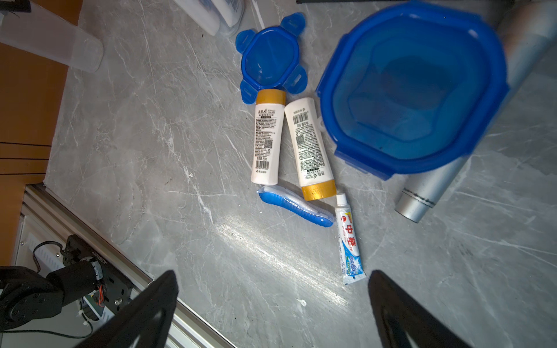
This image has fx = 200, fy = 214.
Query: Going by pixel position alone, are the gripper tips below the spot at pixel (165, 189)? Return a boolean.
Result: True
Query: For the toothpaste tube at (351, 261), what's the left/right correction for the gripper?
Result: Right by 9 centimeters
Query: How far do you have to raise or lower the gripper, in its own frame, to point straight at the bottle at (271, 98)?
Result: Up by 5 centimeters
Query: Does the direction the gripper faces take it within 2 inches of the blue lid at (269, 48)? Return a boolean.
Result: False
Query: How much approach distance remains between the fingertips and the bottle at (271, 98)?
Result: 21 centimeters
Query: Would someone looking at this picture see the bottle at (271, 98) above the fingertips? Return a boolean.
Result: True
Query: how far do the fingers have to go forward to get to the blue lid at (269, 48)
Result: 25 centimeters
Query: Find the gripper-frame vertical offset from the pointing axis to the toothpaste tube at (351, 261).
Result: Down by 11 centimeters
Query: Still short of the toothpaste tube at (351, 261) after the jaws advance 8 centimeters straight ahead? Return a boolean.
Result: True
